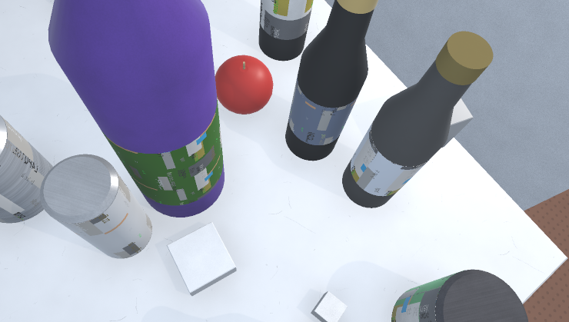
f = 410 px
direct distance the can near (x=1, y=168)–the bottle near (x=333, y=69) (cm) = 28
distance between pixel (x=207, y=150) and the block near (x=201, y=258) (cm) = 12
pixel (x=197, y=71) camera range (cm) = 24
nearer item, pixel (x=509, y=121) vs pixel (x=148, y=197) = pixel (x=148, y=197)
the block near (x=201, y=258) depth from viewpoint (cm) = 39
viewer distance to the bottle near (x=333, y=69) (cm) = 33
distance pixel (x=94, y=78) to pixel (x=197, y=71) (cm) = 5
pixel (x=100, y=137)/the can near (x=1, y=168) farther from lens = pixel (x=100, y=137)
